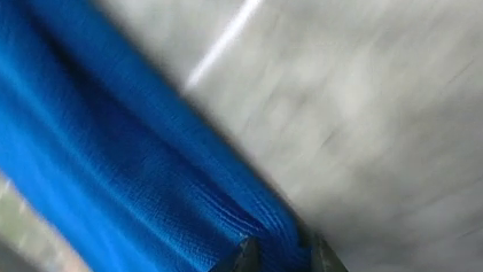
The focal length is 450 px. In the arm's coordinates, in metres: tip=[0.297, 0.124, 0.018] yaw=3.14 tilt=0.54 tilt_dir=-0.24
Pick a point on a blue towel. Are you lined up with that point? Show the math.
Blue towel: at (29, 71)
Where the gripper would land: (283, 248)
Offset right in the image ≈ -0.092 m
Offset up in the image ≈ 0.044 m
Image right, in the arm's axes = (cos(yaw), sin(yaw)) = (cos(3.14), sin(3.14)) = (-1.000, 0.002)
Image up, in the arm's axes = (-sin(yaw), cos(yaw)) = (-0.002, -1.000)
Move = offset right × image right + offset up × image up = -0.092 × (-1.000, 0.002) + 0.044 × (-0.002, -1.000) = (0.092, -0.044) m
Goal = tip + move = (0.297, 0.124) + (0.092, -0.044) = (0.389, 0.080) m
Length of the move = √(0.092² + (-0.044)²) = 0.102 m
Lined up (within 0.02 m)? 0.102 ≥ 0.02, so no
